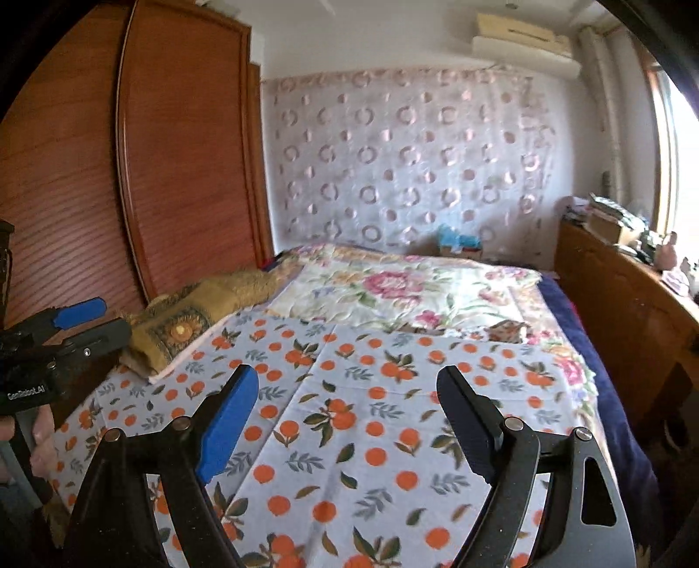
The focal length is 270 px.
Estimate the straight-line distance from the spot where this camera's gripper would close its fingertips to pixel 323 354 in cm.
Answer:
22.6

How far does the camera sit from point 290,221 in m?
2.208

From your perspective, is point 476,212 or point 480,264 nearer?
point 480,264

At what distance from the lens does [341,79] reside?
1.545 metres

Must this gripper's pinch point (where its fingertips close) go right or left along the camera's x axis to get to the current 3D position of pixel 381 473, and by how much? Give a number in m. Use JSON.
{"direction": "right", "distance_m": 0.028}

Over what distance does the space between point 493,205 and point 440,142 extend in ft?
1.947

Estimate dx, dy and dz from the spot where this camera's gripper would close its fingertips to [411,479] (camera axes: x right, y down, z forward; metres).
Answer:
(0.053, 0.119, 0.061)

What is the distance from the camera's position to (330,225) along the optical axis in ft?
6.976

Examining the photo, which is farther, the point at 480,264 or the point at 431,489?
the point at 480,264

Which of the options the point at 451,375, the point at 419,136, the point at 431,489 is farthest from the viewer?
the point at 419,136

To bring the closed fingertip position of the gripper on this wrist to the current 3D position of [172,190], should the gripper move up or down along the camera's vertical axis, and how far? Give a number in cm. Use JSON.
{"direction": "up", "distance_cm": 42.1}

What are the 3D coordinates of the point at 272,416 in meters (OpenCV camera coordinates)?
(-0.079, 0.124, 0.260)

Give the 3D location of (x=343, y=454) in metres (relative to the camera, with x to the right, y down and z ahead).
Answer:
(-0.004, 0.142, 0.219)

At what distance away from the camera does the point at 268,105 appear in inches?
69.74

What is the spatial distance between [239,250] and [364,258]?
0.623 m

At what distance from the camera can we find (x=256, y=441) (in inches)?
9.08

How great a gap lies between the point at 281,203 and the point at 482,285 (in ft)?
5.770

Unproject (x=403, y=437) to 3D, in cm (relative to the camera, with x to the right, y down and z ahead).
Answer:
(5.3, 13.3, 23.3)

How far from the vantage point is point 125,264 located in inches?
25.29

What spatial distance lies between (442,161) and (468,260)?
85.4cm

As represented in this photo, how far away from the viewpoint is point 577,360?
60.4 cm

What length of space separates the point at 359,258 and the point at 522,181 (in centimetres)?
136.1

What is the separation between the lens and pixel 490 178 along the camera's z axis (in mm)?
1599

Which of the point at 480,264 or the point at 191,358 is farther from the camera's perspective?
the point at 480,264

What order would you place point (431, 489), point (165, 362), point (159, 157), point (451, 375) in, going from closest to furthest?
point (451, 375)
point (431, 489)
point (165, 362)
point (159, 157)

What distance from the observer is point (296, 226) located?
221.2cm

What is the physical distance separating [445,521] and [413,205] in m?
1.968
